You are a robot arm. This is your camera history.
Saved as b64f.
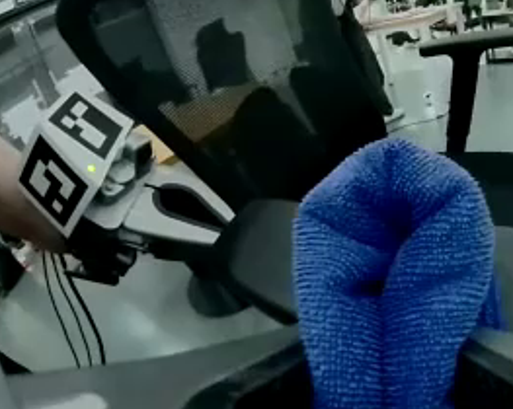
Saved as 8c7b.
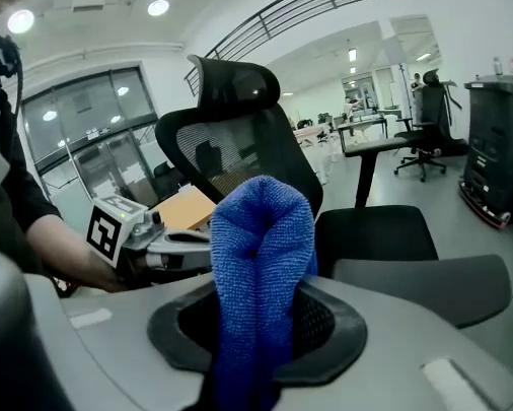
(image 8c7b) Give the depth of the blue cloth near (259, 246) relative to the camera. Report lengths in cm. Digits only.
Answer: 8.2
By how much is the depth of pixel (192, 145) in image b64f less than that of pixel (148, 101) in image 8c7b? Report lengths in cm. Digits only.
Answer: 309.9
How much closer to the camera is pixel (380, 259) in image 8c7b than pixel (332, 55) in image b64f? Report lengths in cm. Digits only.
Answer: 16.9
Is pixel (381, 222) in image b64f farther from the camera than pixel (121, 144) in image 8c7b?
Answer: nope
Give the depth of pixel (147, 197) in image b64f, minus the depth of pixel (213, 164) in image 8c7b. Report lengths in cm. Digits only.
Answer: -4.8
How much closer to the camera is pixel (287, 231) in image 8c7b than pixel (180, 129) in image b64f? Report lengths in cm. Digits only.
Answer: 36.4
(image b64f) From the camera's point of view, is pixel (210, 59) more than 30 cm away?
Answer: yep
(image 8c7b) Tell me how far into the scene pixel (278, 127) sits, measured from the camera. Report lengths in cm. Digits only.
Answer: 50.8
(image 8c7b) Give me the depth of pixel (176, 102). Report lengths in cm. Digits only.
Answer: 395.5
